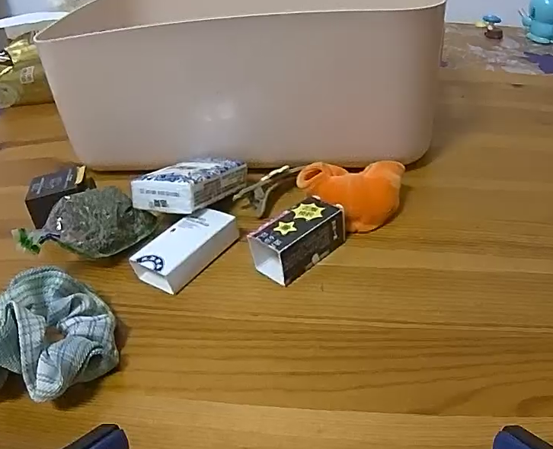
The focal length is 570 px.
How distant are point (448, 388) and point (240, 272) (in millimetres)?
137

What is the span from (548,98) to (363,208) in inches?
11.01

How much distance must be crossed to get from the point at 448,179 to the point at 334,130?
85mm

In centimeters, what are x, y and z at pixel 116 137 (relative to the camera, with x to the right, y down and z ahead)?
(-11.9, -6.6, 41.0)

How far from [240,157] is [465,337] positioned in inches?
8.19

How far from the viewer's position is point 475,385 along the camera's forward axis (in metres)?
0.236

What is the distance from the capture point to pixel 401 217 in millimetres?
350

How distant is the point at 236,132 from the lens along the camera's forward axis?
386 millimetres

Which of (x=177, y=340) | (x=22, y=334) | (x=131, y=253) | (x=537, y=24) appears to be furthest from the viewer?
(x=537, y=24)

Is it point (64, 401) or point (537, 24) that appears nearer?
point (64, 401)

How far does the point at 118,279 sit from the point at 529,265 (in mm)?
239

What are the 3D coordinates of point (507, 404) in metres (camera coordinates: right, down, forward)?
(0.100, 0.077, 0.224)

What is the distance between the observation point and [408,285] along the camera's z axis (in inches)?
11.65

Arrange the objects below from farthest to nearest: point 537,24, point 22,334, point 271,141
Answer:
point 537,24
point 271,141
point 22,334

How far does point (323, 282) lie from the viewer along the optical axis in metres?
0.306

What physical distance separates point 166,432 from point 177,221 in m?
0.164

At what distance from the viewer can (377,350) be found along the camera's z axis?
26.1 cm

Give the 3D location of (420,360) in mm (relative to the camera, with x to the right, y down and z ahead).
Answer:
(67, 62, 252)

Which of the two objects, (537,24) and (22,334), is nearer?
(22,334)

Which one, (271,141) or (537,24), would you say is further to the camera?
(537,24)

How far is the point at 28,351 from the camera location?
24.5cm

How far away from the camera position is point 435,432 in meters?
0.218

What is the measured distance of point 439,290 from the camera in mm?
290
